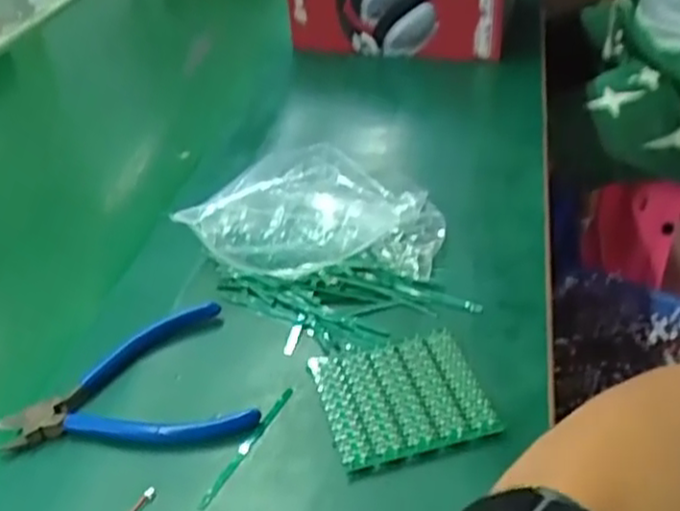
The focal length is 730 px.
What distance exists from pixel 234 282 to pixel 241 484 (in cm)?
17.3

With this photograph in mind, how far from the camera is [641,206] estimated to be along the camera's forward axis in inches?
48.42

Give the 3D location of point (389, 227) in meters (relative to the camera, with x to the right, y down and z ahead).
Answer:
(0.036, -0.021, 0.536)

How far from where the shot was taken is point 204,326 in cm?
48.9

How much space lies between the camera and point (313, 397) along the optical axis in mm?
425

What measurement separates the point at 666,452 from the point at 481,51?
685mm

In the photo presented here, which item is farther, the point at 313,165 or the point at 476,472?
the point at 313,165

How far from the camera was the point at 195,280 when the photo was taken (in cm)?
54.9

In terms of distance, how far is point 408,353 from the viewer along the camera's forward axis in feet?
1.453

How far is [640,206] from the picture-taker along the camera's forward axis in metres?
1.227

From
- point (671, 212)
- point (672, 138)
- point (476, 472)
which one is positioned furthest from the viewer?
point (671, 212)

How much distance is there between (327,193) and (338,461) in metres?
0.231

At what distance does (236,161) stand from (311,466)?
35.7 centimetres

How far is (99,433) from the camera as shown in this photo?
0.411 metres

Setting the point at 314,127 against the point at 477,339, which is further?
the point at 314,127

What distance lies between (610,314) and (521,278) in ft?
1.987

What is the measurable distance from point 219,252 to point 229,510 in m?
0.195

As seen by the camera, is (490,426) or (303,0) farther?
(303,0)

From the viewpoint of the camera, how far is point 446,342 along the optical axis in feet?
1.466

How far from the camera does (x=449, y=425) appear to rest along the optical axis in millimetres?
397

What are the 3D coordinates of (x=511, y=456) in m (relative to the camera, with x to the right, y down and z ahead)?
(0.093, 0.109, 0.394)

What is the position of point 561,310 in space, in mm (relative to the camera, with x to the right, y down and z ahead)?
(316, 79, 1042)

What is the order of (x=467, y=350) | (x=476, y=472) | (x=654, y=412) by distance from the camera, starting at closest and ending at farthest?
(x=654, y=412), (x=476, y=472), (x=467, y=350)
